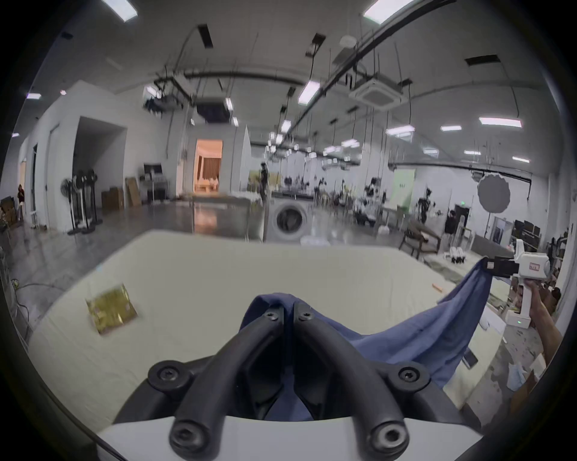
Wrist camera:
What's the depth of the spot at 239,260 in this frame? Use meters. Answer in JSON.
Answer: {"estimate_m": 0.830}
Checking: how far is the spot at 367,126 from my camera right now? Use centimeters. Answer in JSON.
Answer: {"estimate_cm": 648.3}
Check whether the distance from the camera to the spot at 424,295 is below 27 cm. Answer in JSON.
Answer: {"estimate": false}
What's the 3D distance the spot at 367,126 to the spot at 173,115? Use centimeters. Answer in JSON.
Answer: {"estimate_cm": 831.5}
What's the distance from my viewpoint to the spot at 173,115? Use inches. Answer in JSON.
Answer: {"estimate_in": 176.0}
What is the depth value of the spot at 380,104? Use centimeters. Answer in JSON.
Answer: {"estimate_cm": 297.8}
